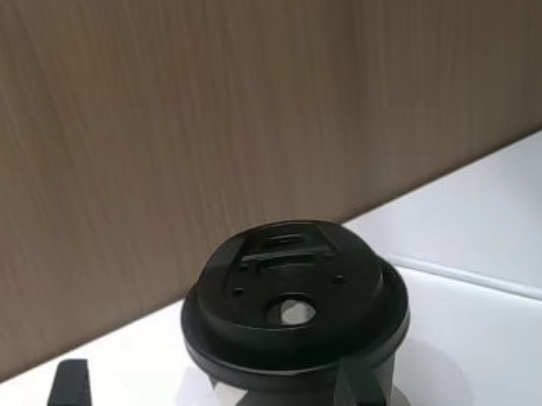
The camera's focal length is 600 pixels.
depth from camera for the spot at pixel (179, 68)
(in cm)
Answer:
Roughly 37.1 cm
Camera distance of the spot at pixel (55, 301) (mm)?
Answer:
Roughly 370 mm
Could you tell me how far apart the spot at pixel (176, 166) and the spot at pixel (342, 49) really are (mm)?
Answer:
Roughly 143 mm
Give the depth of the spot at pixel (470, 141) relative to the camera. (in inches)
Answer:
Roughly 21.4 in
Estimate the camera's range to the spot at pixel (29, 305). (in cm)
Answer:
Roughly 36.1 cm
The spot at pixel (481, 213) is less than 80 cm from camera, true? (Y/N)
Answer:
Y
